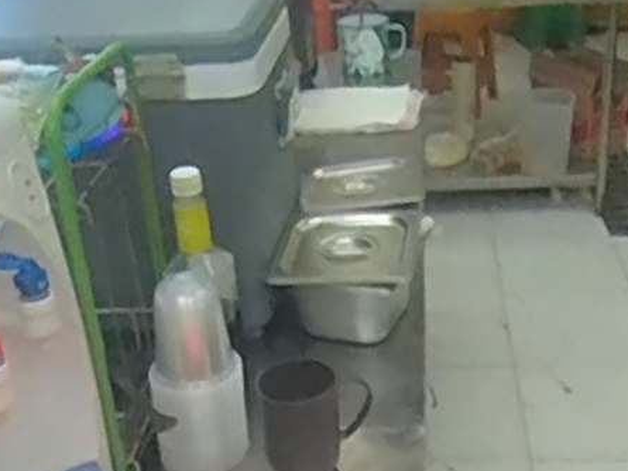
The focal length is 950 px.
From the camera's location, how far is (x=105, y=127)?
86.7cm

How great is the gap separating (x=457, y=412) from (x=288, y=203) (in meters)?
1.13

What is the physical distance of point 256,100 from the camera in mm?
1055

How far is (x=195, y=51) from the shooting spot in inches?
38.89

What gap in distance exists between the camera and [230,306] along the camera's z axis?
102.7 centimetres

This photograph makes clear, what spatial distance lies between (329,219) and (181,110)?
0.833 feet

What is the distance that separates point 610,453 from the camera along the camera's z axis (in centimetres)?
204.0

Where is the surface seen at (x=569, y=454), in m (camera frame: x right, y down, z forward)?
(0.569, 0.489, 2.070)

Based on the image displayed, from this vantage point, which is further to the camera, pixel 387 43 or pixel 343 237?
pixel 387 43

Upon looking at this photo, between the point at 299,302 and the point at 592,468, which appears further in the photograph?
the point at 592,468

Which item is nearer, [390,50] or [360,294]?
[360,294]

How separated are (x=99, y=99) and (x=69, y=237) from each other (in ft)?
0.53

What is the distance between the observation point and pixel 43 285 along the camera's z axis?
2.267 feet

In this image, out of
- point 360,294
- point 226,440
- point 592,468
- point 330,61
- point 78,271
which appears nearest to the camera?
point 78,271

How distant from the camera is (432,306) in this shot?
269.4 centimetres

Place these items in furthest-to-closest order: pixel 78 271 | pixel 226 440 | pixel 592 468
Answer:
pixel 592 468, pixel 226 440, pixel 78 271

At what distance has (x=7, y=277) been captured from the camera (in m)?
0.70

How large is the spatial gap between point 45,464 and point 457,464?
1.39 metres

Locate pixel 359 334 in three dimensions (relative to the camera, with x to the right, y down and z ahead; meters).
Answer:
(0.053, 0.118, 1.113)

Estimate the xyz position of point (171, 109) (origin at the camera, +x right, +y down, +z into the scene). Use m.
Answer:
(-0.150, -0.133, 1.011)

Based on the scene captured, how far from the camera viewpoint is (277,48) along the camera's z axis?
1.07 metres

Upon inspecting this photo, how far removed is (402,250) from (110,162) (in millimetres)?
419

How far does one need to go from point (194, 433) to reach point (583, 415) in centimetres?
144.4
